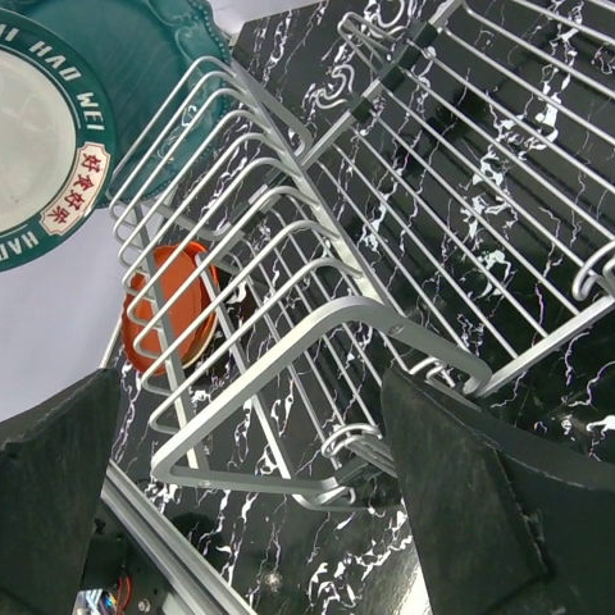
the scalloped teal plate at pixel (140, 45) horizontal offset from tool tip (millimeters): 83 to the left
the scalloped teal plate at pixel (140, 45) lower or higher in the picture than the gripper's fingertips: higher
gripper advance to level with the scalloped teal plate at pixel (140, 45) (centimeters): 31.2
